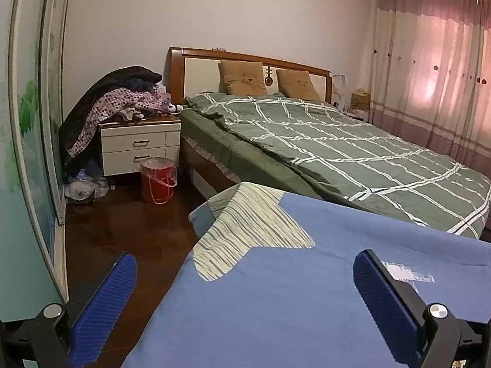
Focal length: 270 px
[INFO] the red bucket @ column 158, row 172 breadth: 25 cm.
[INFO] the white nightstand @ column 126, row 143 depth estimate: 179 cm.
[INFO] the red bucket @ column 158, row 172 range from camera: 180 cm.
